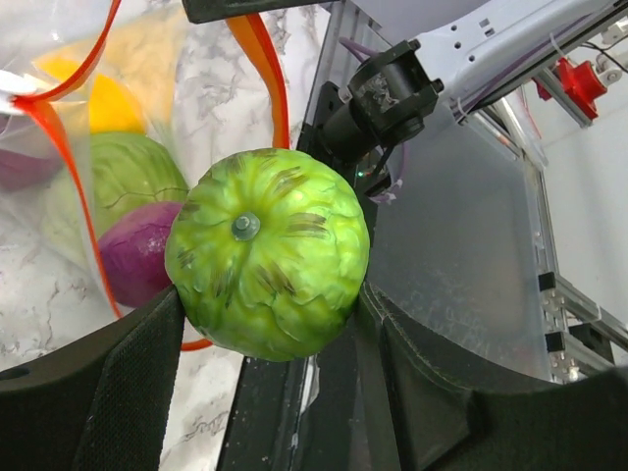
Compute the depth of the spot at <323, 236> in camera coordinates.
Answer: 4.9 inches
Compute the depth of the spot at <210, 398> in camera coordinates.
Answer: 13.1 inches
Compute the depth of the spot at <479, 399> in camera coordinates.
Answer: 2.2 inches
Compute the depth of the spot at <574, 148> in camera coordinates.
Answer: 98.8 inches
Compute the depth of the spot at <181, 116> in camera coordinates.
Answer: 16.3 inches
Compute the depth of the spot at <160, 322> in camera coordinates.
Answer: 4.5 inches
